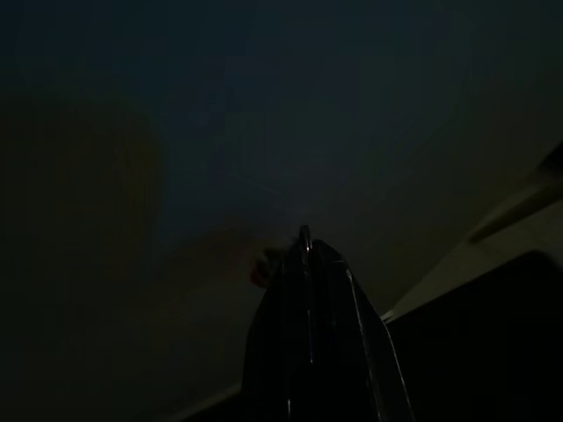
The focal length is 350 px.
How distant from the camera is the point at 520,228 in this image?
37.41 inches

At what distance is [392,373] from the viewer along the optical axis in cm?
6.8

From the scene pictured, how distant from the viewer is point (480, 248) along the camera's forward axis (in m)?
0.921

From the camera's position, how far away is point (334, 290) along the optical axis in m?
0.081
